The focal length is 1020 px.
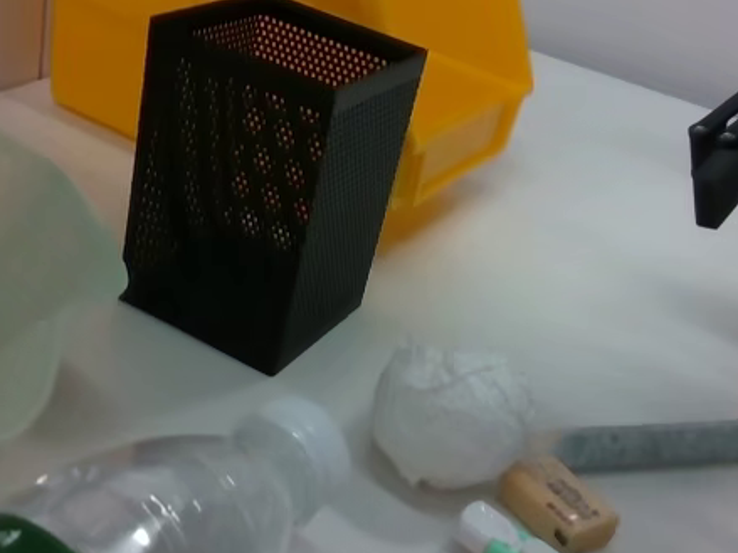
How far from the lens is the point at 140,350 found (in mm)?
358

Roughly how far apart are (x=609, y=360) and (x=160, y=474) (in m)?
0.251

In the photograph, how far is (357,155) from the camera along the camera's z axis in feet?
1.139

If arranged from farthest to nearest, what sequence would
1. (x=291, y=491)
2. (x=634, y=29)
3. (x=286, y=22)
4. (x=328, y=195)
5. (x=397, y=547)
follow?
(x=634, y=29), (x=286, y=22), (x=328, y=195), (x=397, y=547), (x=291, y=491)

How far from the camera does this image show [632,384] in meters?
0.418

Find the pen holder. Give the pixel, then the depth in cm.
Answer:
[269,180], 33.2 cm

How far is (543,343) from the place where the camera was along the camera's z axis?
0.429m

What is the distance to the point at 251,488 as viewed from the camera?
0.242m

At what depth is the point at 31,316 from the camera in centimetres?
31.5

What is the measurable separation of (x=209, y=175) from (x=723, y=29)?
0.583 metres

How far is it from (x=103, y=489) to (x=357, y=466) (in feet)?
0.421

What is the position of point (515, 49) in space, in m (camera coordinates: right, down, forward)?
(0.073, -0.114, 0.522)

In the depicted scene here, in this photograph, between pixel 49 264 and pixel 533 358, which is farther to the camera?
pixel 533 358

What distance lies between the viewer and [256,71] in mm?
318

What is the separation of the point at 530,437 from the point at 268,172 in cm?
13.3

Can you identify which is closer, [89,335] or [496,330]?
[89,335]

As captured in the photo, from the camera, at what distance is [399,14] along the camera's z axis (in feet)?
1.771

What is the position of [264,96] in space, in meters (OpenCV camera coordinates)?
(-0.033, -0.056, 0.320)
